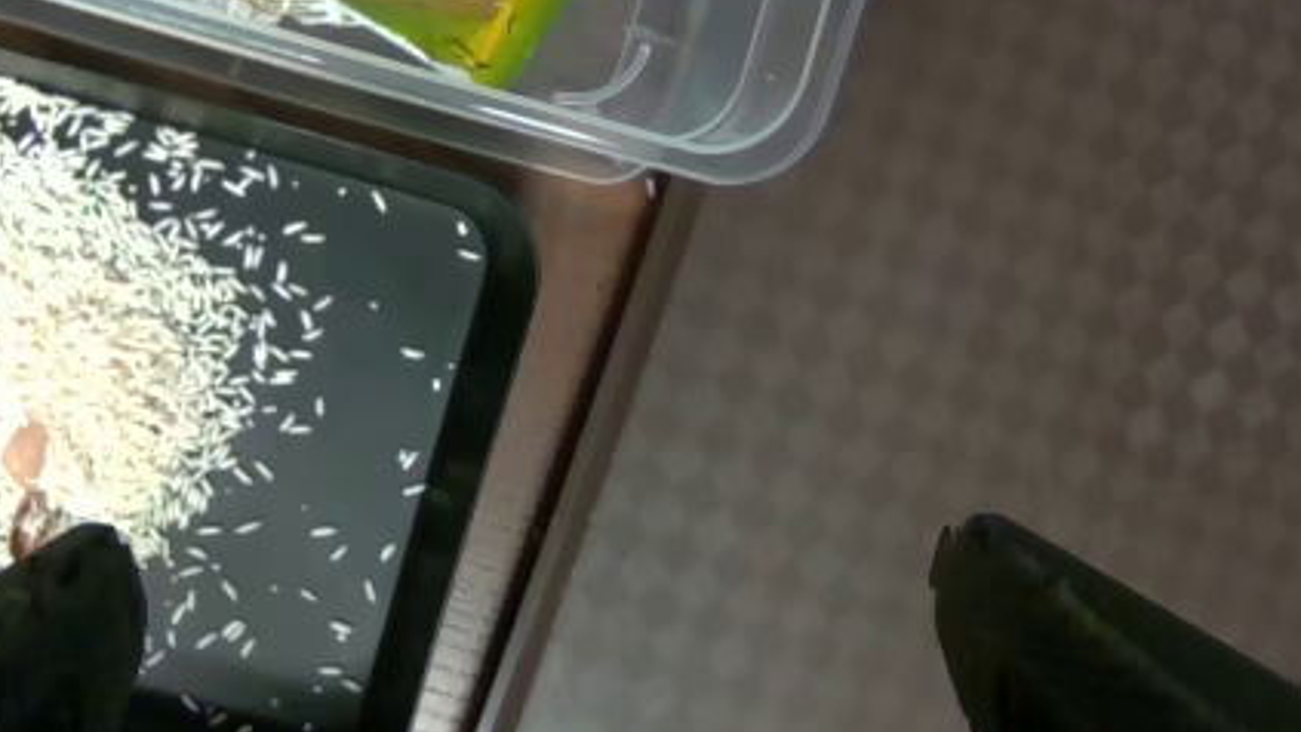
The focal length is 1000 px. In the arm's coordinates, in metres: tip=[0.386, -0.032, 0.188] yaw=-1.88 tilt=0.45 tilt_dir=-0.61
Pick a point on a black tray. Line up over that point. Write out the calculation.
Black tray: at (432, 296)
Where the gripper would land: (430, 319)
Offset right in the image ≈ 0.000 m
Offset up in the image ≈ 0.006 m
Image right, in the arm's axes = (cos(yaw), sin(yaw)) = (cos(-1.88), sin(-1.88)) = (-0.304, -0.953)
Image up, in the arm's axes = (-sin(yaw), cos(yaw)) = (0.953, -0.304)
Move = offset right × image right + offset up × image up = 0.000 × (-0.304, -0.953) + 0.006 × (0.953, -0.304) = (0.006, -0.002) m
New position = tip + move = (0.386, -0.032) + (0.006, -0.002) = (0.392, -0.034) m
Distance to move = √(0.006² + (-0.002)²) = 0.006 m
Lined up before the move (within 0.02 m)? 0.006 < 0.02, so yes
